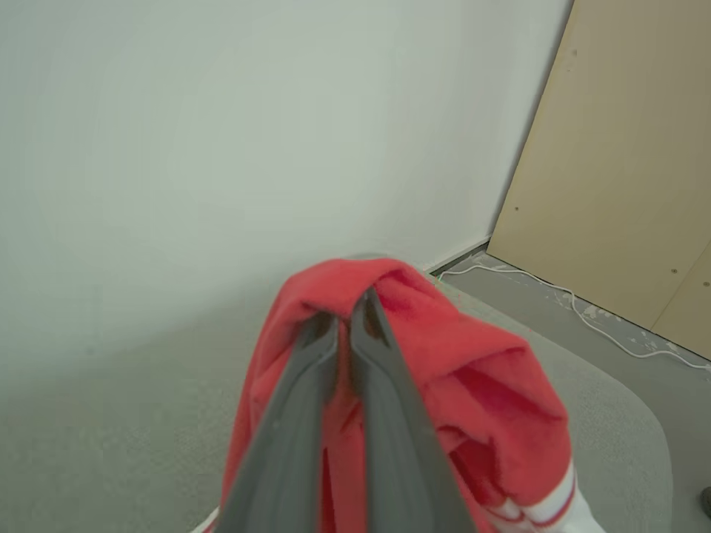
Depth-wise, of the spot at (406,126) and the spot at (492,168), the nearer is the spot at (406,126).
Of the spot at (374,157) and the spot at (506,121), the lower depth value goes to the spot at (374,157).
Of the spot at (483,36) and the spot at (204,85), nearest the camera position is the spot at (204,85).
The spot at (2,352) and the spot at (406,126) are 73.1 centimetres apart.
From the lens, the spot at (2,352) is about 38.4 centimetres away.
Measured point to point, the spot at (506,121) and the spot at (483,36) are 33.0 centimetres apart.
